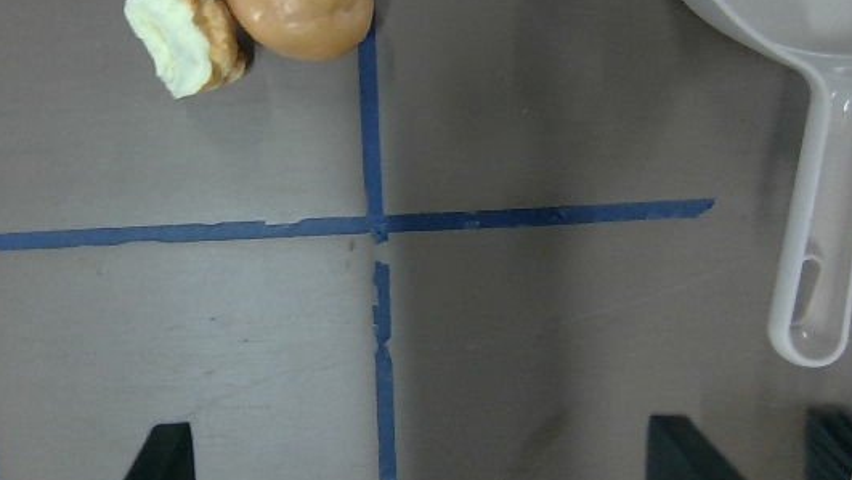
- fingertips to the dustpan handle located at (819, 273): 10.4 in.
